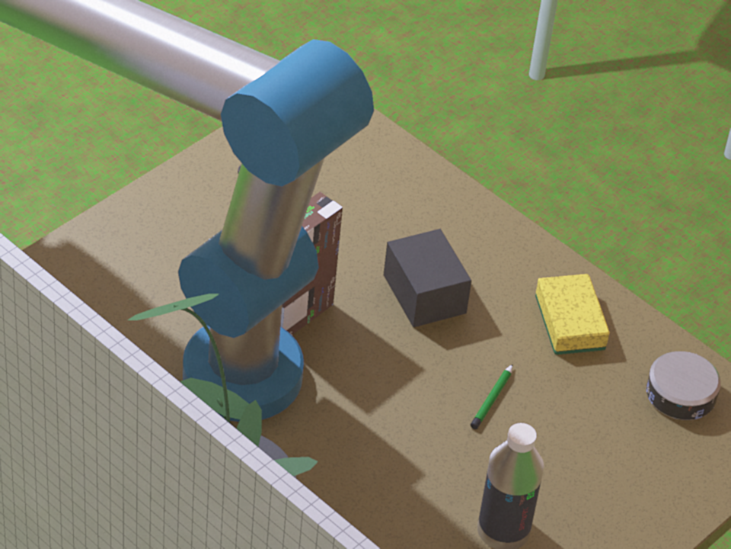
Please verify whether the lens is less than 1m from pixel (272, 387).
Nope.
I'm wondering how far the bottle at pixel (511, 490) is from the pen at pixel (491, 398).
The pen at pixel (491, 398) and the bottle at pixel (511, 490) are 0.24m apart.
What's the z-distance of the can at pixel (683, 385) from the camera?
By my estimate, the can at pixel (683, 385) is 2.72m from the camera.
The bottle at pixel (511, 490) is how far from the camera?
The distance between the lens and the bottle at pixel (511, 490) is 2.50m.
